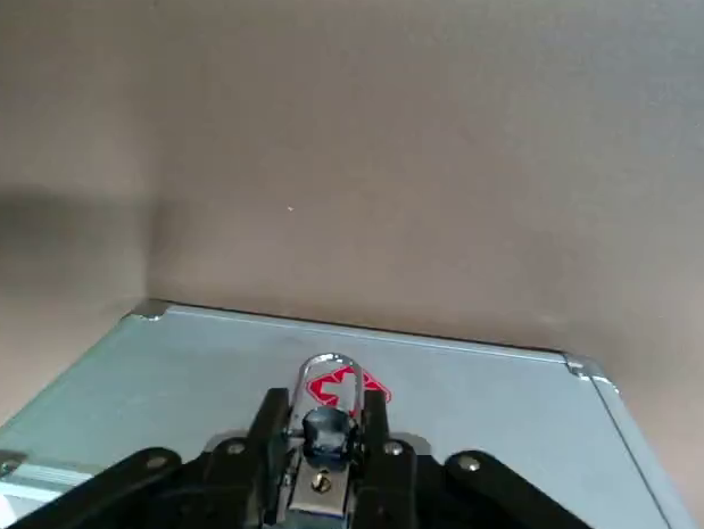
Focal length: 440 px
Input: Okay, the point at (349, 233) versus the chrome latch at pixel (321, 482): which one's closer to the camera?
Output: the chrome latch at pixel (321, 482)
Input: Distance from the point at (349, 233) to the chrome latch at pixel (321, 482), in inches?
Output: 4.7 in
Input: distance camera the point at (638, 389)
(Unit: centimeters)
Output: 23.2 cm
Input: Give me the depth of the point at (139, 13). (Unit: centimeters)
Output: 18.4 cm
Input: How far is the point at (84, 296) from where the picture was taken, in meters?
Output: 0.248 m
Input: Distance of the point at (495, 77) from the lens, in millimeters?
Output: 179 mm
